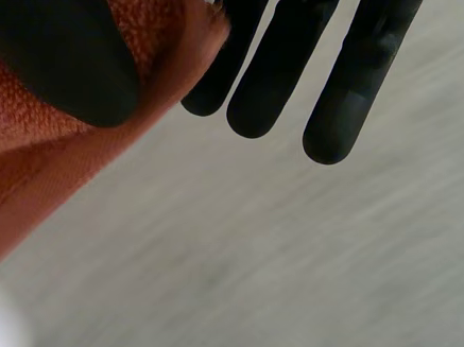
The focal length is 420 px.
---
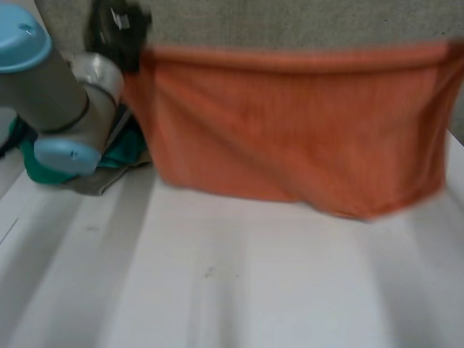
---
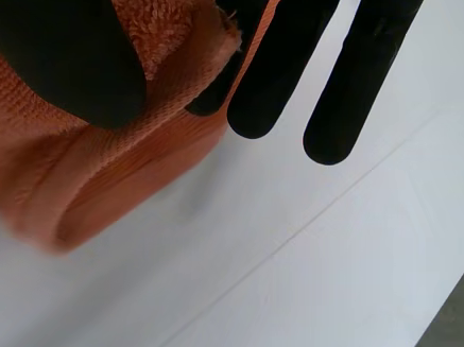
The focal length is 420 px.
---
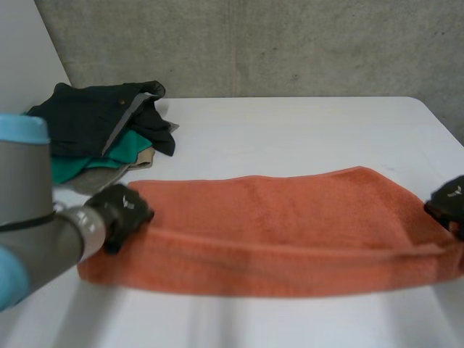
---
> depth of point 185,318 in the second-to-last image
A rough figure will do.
24 cm
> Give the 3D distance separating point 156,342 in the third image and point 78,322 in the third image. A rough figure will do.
5 cm
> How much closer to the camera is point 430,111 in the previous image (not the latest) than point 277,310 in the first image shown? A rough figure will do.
20 cm
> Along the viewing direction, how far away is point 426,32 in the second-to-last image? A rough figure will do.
40 cm
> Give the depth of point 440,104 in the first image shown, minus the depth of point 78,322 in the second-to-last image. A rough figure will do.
38 cm
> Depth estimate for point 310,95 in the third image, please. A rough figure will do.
30 cm
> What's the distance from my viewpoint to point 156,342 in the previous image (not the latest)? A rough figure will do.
23 cm
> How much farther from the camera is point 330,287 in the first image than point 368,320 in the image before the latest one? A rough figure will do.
27 cm
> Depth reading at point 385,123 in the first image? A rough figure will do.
58 cm
